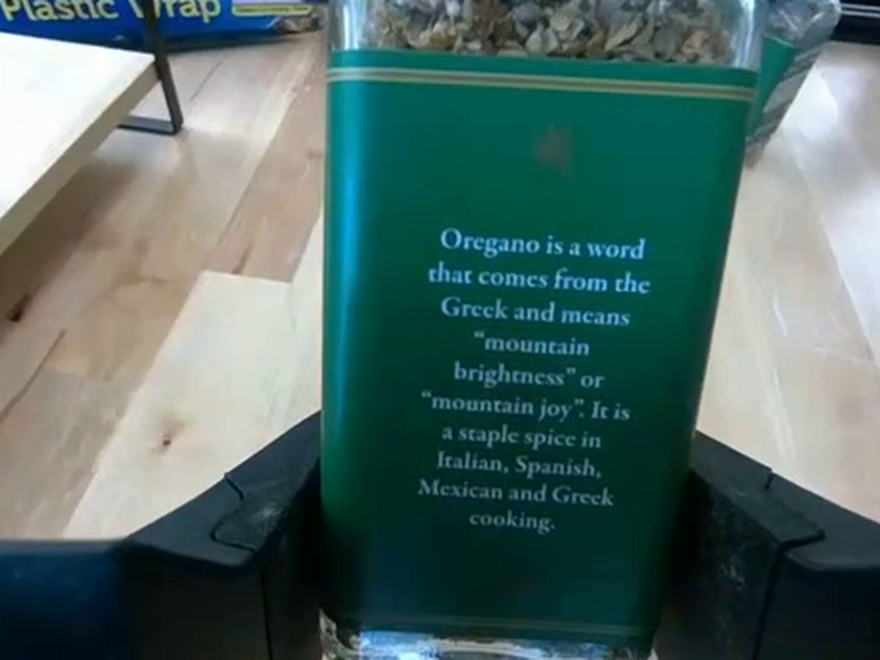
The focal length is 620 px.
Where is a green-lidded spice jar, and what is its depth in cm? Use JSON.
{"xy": [806, 10], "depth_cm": 29.9}
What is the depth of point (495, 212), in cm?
6.4
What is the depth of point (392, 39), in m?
0.06
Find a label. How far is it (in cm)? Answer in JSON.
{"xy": [533, 177], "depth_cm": 6.3}
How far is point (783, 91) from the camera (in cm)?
33.0
